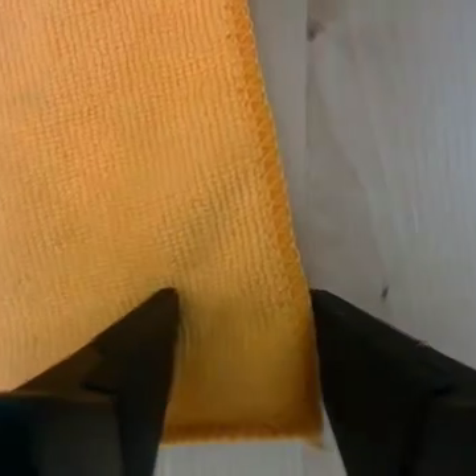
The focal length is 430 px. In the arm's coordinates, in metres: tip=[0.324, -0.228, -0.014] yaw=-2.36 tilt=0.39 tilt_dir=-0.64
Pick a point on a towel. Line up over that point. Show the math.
Towel: at (28, 173)
Where the gripper would land: (240, 317)
Gap right in the image: about -0.050 m
Gap up in the image: about 0.035 m
Image right, in the arm's axes = (cos(yaw), sin(yaw)) = (cos(-2.36), sin(-2.36)) = (-0.710, -0.704)
Image up, in the arm's axes = (-sin(yaw), cos(yaw)) = (0.704, -0.710)
Move = gap right * image right + gap up * image up = -0.050 * (-0.710, -0.704) + 0.035 * (0.704, -0.710) = (0.060, 0.010) m
Goal = tip + move = (0.324, -0.228) + (0.060, 0.010) = (0.384, -0.218) m
Distance to move = sqrt(0.060^2 + 0.010^2) = 0.061 m
Lined up already (within 0.02 m)? 0.061 >= 0.02, so no
